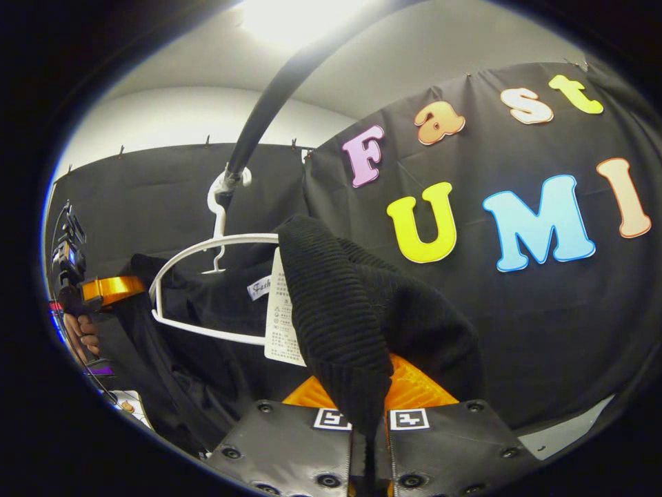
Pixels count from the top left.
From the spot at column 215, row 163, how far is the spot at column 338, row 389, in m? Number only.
1.796
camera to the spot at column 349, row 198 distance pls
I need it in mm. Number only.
1086
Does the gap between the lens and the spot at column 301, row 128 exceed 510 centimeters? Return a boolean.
false
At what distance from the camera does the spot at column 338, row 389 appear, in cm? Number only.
7.1
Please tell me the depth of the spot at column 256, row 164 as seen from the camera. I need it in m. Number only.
1.318
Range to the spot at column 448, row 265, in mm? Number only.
699
